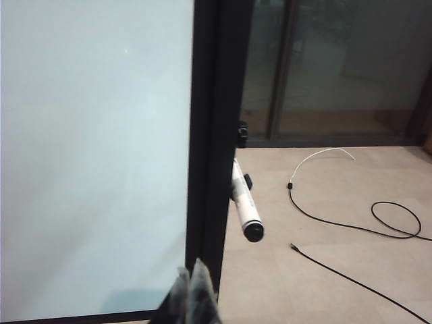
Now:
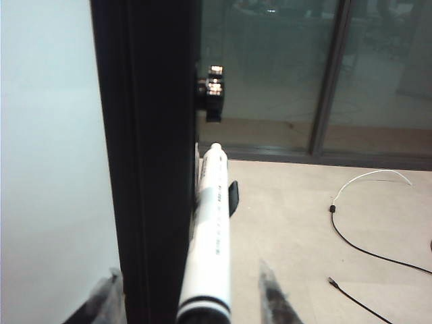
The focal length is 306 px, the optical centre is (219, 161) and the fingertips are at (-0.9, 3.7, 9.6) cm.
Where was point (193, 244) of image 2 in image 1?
[240, 204]
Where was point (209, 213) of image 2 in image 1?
[242, 190]
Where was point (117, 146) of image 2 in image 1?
[197, 162]
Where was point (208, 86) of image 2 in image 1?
[241, 133]
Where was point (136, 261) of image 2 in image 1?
[198, 219]
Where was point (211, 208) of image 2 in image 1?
[242, 188]
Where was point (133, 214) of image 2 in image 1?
[200, 194]
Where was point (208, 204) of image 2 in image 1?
[240, 186]
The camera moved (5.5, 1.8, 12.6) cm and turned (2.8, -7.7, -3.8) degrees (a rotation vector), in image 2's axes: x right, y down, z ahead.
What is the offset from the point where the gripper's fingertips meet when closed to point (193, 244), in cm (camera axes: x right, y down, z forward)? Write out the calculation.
In image 1: (240, 204)
Lens distortion: small
Corrected for the turn = (240, 204) rotated by (-2.8, 7.7, 3.8) degrees = (279, 223)
Parallax in x = 279 - 193 = 86 px
Pixels from centre = 279 - 219 = 60 px
Depth = (focal length · move right - pixels from centre · move ahead) / parallax = (306 · 5.5 - 60 · 12.6) / 86 = (1683 - 756) / 86 = 927 / 86 = 10.8 cm
Right of the camera = (x - centre x) · depth / focal length = (193 - 219) · 10.8 / 306 = -0.9 cm
Down from the camera = (y - centre y) · depth / focal length = (244 - 161) · 10.8 / 306 = 2.9 cm
From the fingertips = (right, down, depth) - fingertips = (-0.9, 2.9, 10.8) - (-0.9, 3.7, 9.6) = (0.0, -0.8, 1.2) cm
If I closed now, would that point be between the fingertips? maybe
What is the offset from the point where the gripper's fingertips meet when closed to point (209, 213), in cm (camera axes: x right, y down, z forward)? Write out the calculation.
In image 1: (242, 190)
Lens distortion: small
Corrected for the turn = (242, 190) rotated by (-2.8, 7.7, 3.8) degrees = (282, 209)
Parallax in x = 282 - 209 = 73 px
Pixels from centre = 282 - 219 = 63 px
Depth = (focal length · move right - pixels from centre · move ahead) / parallax = (306 · 5.5 - 63 · 12.6) / 73 = (1683 - 793.8) / 73 = 889.2 / 73 = 12.2 cm
Right of the camera = (x - centre x) · depth / focal length = (209 - 219) · 12.2 / 306 = -0.4 cm
Down from the camera = (y - centre y) · depth / focal length = (213 - 161) · 12.2 / 306 = 2.1 cm
From the fingertips = (right, down, depth) - fingertips = (-0.4, 2.1, 12.2) - (-0.9, 3.7, 9.6) = (0.5, -1.6, 2.6) cm
If I closed now, would that point be between the fingertips? no
